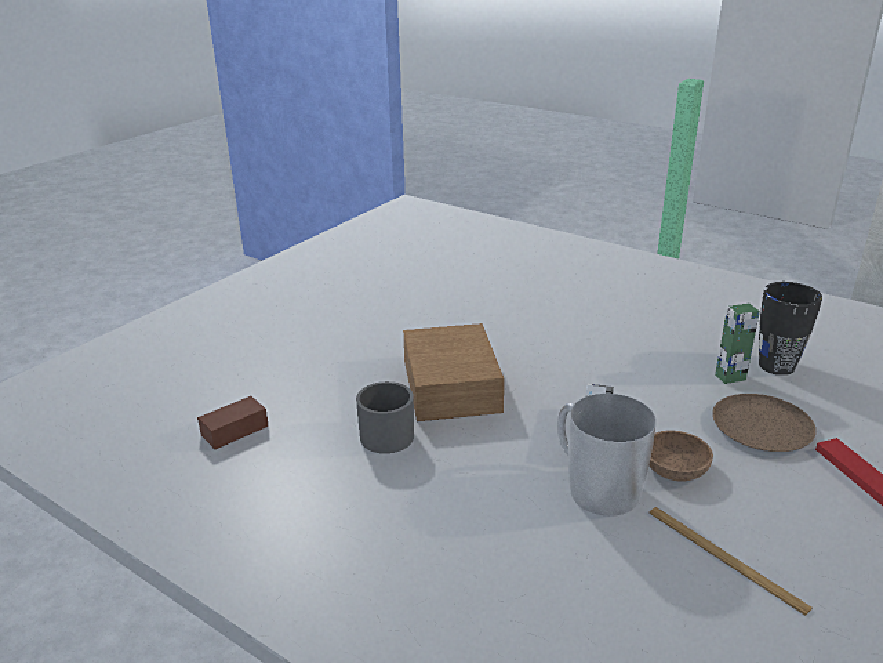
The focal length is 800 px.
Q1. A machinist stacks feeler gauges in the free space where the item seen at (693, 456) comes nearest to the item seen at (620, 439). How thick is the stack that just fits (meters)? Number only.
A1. 0.021

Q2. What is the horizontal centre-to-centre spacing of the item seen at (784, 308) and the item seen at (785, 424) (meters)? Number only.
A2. 0.171

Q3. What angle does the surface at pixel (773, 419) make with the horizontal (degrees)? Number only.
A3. 0

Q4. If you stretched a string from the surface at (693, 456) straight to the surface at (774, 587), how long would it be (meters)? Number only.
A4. 0.215

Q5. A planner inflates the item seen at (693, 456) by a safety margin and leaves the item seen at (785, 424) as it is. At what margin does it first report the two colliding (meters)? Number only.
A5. 0.053

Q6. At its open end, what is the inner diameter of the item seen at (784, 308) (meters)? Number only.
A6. 0.070

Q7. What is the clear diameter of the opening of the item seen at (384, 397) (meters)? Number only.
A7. 0.065

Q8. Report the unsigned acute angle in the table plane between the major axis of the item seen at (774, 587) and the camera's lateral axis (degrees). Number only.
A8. 51

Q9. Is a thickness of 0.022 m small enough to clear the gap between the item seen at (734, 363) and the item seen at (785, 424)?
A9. Yep

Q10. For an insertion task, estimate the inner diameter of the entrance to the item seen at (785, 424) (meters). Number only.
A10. 0.126

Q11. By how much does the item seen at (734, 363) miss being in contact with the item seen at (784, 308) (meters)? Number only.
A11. 0.028

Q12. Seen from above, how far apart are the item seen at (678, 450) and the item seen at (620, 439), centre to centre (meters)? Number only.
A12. 0.108

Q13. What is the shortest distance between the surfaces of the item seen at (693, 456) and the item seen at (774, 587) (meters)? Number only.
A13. 0.048

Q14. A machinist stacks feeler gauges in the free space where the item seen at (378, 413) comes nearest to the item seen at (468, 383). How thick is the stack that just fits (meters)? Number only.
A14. 0.014

